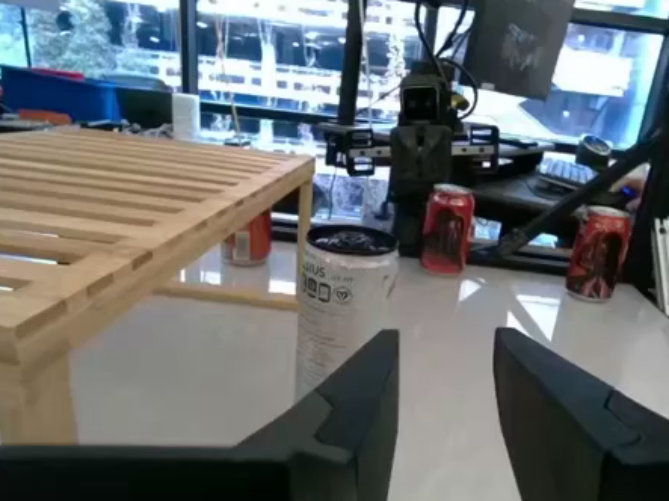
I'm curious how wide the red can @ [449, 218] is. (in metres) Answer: 0.06 metres
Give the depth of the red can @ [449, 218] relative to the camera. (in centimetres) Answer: 67 centimetres
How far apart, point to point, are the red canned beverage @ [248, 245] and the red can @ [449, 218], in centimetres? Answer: 27 centimetres
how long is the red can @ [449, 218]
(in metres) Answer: 0.12 metres
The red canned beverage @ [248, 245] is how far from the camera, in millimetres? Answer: 651 millimetres
